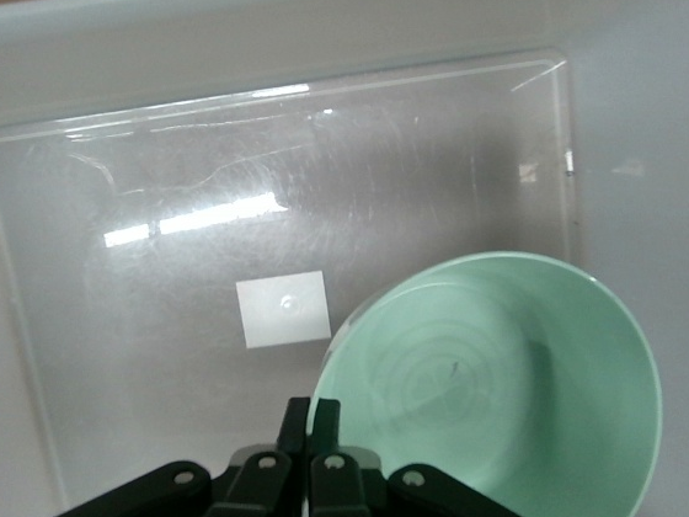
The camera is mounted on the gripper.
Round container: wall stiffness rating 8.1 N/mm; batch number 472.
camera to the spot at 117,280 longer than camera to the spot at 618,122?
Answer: Yes
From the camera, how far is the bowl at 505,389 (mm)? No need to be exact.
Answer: 197 mm
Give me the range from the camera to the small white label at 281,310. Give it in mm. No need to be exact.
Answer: 248 mm
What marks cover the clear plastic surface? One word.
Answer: Scratches
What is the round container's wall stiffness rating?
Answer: Its wall stiffness rating is 8.1 N/mm.
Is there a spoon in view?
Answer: No, there's no spoon.
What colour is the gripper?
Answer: Mostly black.
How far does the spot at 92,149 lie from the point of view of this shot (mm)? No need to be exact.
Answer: 236 mm
